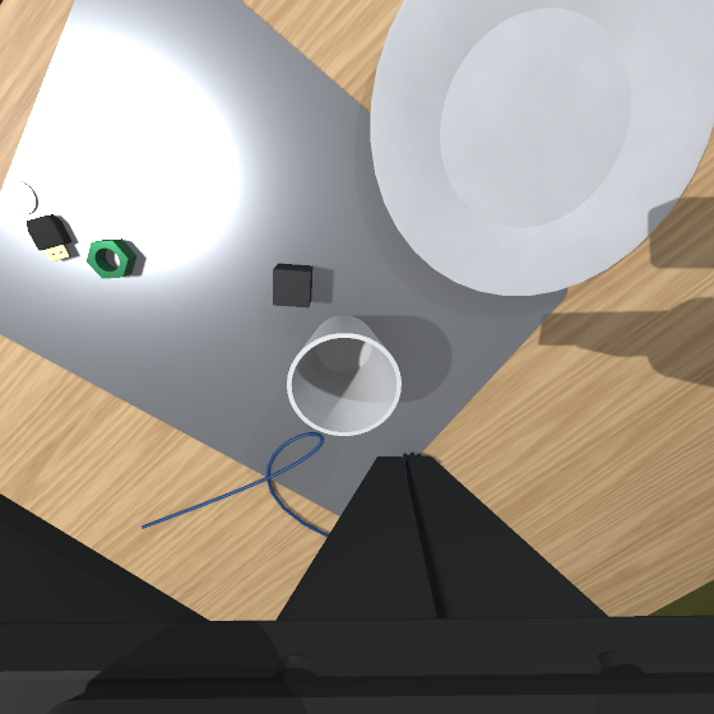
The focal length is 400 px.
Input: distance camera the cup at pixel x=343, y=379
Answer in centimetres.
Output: I'd estimate 32.3 cm.
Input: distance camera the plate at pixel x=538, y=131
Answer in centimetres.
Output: I'd estimate 27.0 cm.
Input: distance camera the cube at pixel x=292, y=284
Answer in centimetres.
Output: I'd estimate 28.1 cm.
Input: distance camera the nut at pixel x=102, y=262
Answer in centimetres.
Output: I'd estimate 29.0 cm.
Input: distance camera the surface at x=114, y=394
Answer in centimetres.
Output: I'd estimate 33.6 cm.
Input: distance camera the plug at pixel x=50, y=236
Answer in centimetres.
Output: I'd estimate 27.8 cm.
